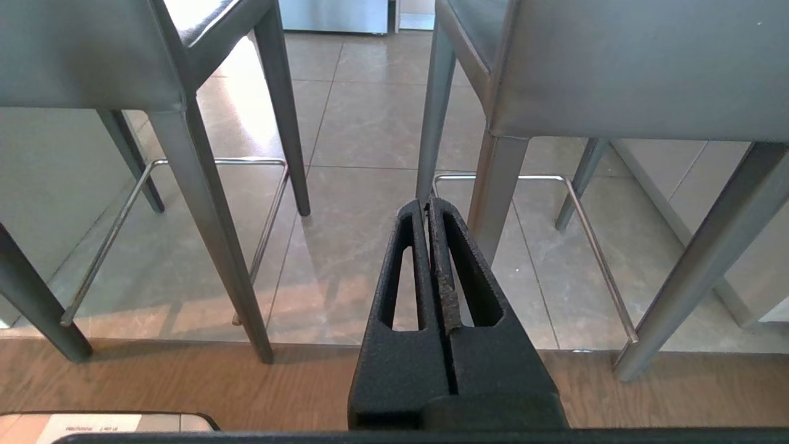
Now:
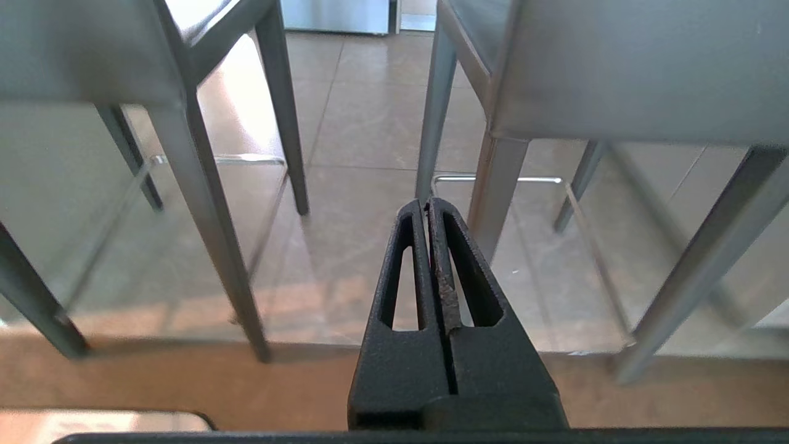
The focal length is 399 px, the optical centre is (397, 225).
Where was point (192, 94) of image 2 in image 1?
[191, 95]
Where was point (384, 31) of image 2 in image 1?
[384, 30]
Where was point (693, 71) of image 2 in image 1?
[693, 66]
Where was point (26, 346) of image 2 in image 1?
[30, 349]
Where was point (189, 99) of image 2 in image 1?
[189, 101]
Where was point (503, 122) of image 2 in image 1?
[502, 120]
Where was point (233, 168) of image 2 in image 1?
[234, 170]
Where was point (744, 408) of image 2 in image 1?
[748, 404]
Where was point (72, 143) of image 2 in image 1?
[73, 146]
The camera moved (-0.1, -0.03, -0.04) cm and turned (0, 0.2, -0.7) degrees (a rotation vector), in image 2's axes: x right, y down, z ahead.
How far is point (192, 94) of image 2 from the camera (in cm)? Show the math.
In image 1: (191, 95)
Lens distortion: small
Corrected for the turn = (191, 95) rotated by (0, -0.2, 0.7) degrees = (191, 92)
Disparity in y = 92 - 94 = -2 px, too small to triangulate
Depth by eye ~ 41.3 cm
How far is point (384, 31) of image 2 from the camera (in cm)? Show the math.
In image 1: (384, 30)
Lens distortion: small
Corrected for the turn = (384, 30) rotated by (0, -0.2, 0.7) degrees = (385, 30)
Disparity in x = 385 - 384 = 1 px, too small to triangulate
Depth by eye ~ 199.4 cm
